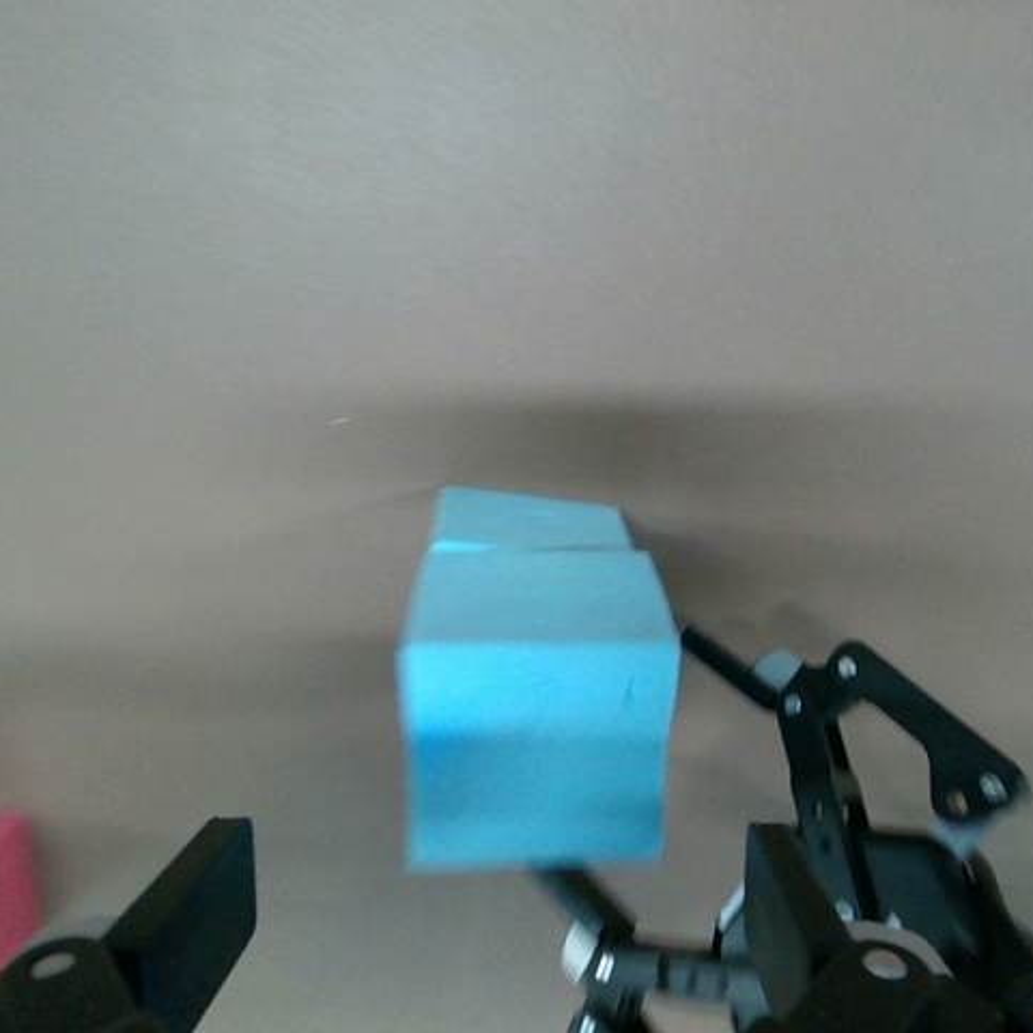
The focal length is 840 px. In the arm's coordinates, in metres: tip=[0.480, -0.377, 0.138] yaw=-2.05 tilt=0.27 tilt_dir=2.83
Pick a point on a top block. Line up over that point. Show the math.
Top block: at (539, 734)
Going straight down, the gripper lands at: (504, 762)
Offset right in the image: about 0.009 m
Offset up in the image: about 0.007 m
Image right, in the arm's axes = (cos(yaw), sin(yaw)) = (cos(-2.05), sin(-2.05)) = (-0.461, -0.887)
Image up, in the arm's axes = (-sin(yaw), cos(yaw)) = (0.887, -0.461)
Move = offset right * image right + offset up * image up = 0.009 * (-0.461, -0.887) + 0.007 * (0.887, -0.461) = (0.002, -0.011) m
New position = tip + move = (0.480, -0.377) + (0.002, -0.011) = (0.482, -0.388) m
Distance to move = sqrt(0.002^2 + (-0.011)^2) = 0.011 m
Lined up before moving (within 0.02 m)? 0.011 < 0.02, so yes
